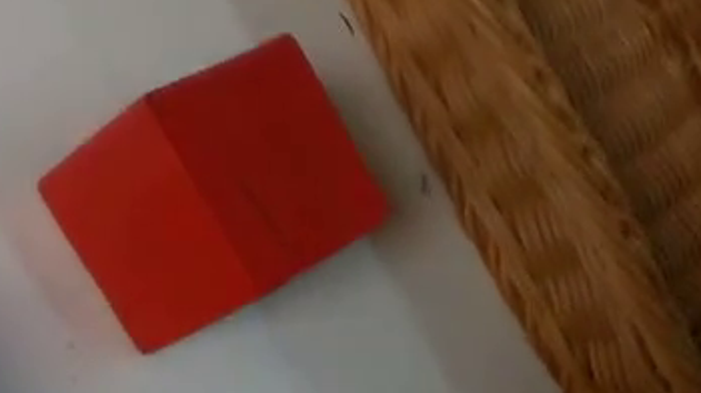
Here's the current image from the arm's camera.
(1) For a two-finger grasp, how wide is the red cube located at <225, 185>? Answer in a sentence.
Solution: That'd be about 0.048 metres.
(2) Which of the basket located at <625, 57> and the red cube located at <225, 185> is at the front, depth-wise? Answer in a sentence.
Solution: That's the red cube.
(3) What's the distance between the red cube located at <225, 185> and the basket located at <625, 57>? Tell me briefly.
Solution: Somewhere around 0.244 metres.
(4) how long is the thing, the red cube located at <225, 185>
Answer in a sentence.
Solution: I'd say 0.069 metres.
